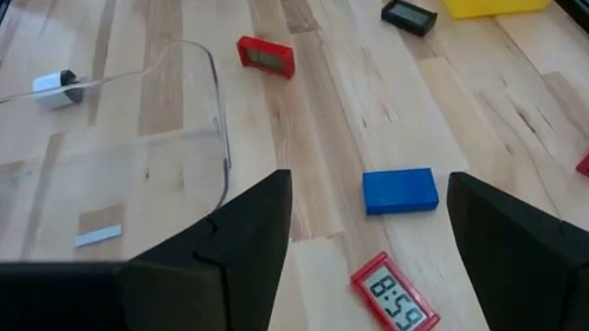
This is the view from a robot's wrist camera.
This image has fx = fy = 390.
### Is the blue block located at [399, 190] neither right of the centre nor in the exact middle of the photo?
No.

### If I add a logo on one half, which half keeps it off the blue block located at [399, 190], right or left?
Left.

